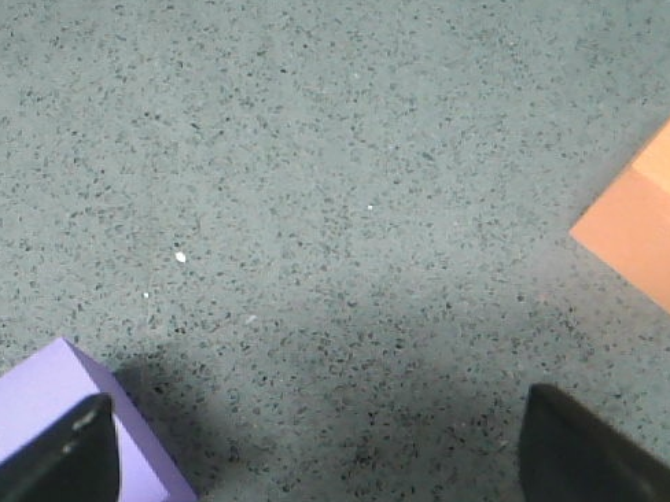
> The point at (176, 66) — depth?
314 millimetres.
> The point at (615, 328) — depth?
282 millimetres.
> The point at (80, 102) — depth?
304 millimetres.
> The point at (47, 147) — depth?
295 millimetres.
